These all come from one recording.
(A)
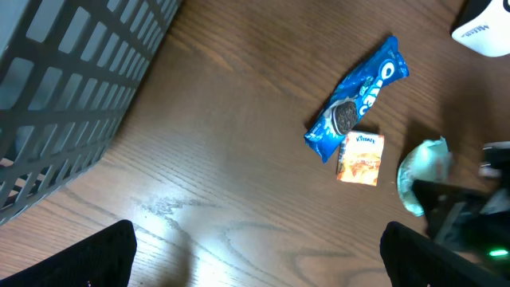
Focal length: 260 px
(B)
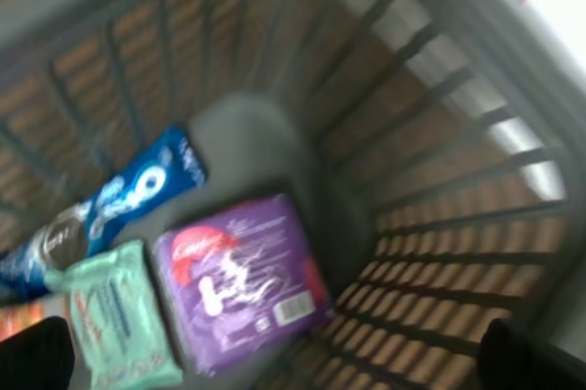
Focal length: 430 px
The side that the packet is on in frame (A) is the right.
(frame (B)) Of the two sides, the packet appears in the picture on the left.
